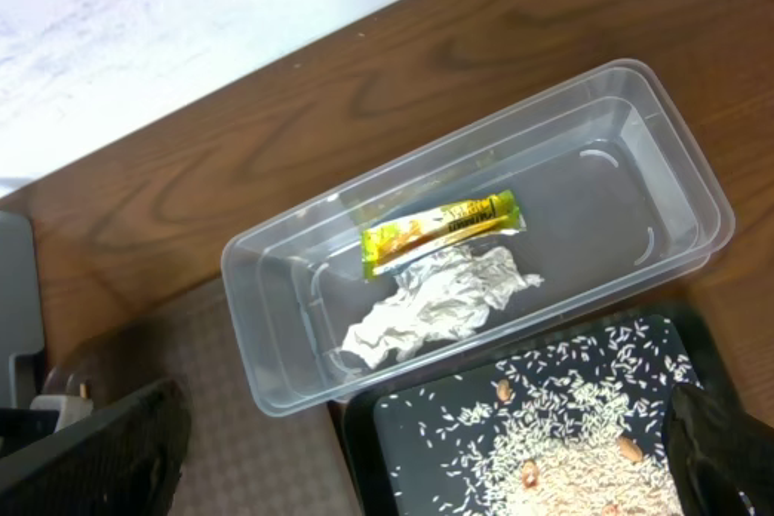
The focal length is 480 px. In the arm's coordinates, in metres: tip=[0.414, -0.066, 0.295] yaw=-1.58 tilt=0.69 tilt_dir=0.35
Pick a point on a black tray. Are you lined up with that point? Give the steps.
Black tray: pixel (432, 380)
Going straight down, the gripper lands at: (527, 369)
Error right in the picture ≈ -0.077 m
Error up in the picture ≈ -0.011 m
Picture right, in the arm's axes = (cos(yaw), sin(yaw)) = (cos(-1.58), sin(-1.58)) = (-0.009, -1.000)
Picture up, in the arm's axes = (-sin(yaw), cos(yaw)) = (1.000, -0.009)
Move = error right × picture right + error up × picture up = -0.077 × (-0.009, -1.000) + (-0.011) × (1.000, -0.009) = (-0.010, 0.077) m
New position = tip + move = (0.414, -0.066) + (-0.010, 0.077) = (0.404, 0.011) m
Length of the move = √((-0.010)² + 0.077²) = 0.078 m
Lined up (within 0.02 m)? 0.078 ≥ 0.02, so no
